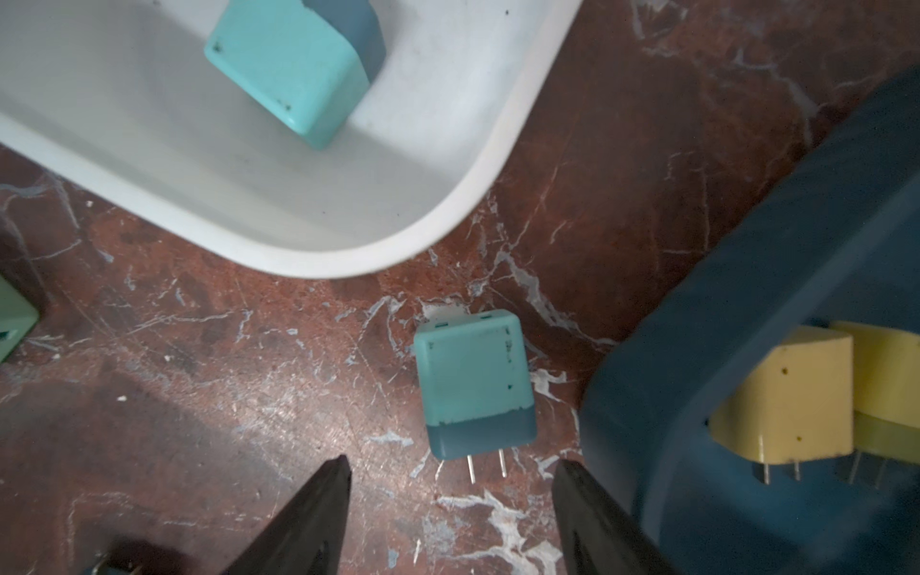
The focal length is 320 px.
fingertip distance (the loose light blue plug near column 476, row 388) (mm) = 29
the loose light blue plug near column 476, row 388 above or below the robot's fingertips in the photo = above
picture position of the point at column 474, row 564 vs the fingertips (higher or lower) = lower
